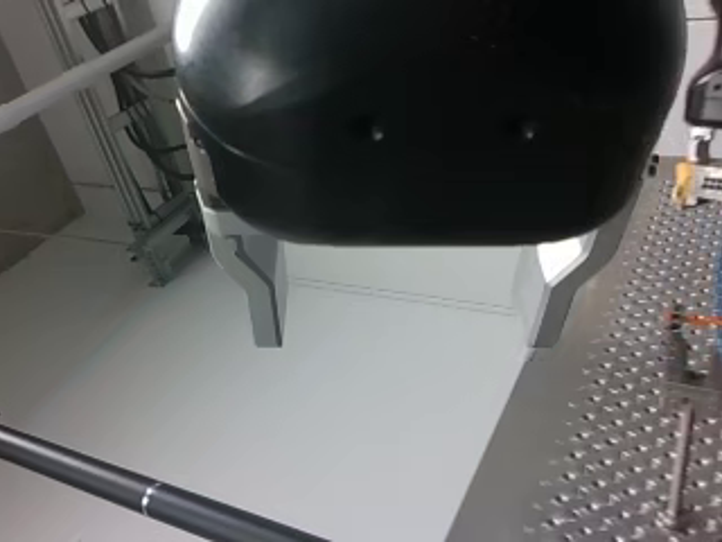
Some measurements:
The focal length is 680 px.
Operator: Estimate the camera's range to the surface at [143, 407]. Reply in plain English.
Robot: The depth of the surface at [143, 407] is 171 centimeters.
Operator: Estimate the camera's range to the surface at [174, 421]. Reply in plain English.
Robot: The depth of the surface at [174, 421] is 165 centimeters.
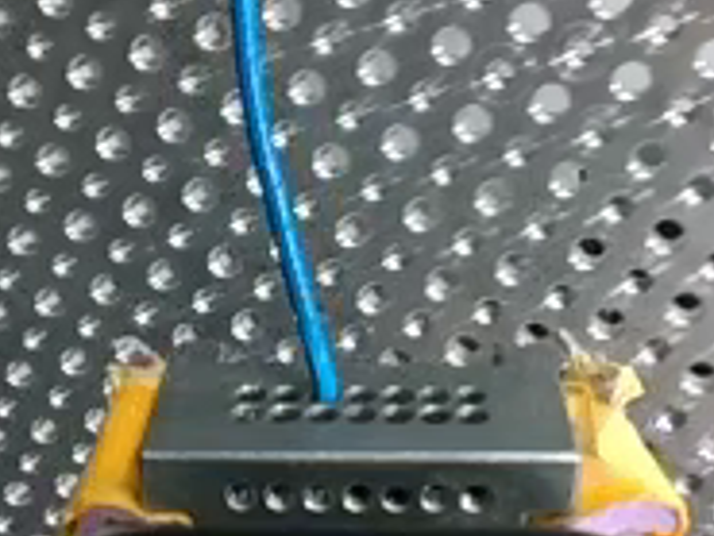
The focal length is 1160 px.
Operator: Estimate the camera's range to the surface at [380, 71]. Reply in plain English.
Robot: The depth of the surface at [380, 71] is 30 centimeters.
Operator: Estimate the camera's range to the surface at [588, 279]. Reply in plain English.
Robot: The depth of the surface at [588, 279] is 30 centimeters.
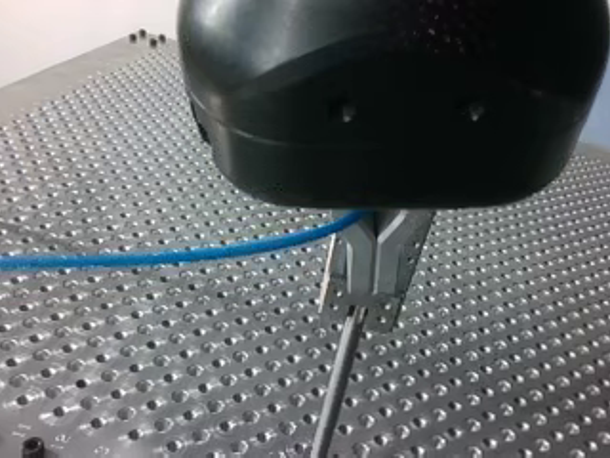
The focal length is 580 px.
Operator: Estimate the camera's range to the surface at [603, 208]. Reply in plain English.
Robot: The depth of the surface at [603, 208] is 61 centimeters.
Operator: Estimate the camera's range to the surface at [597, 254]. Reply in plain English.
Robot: The depth of the surface at [597, 254] is 52 centimeters.
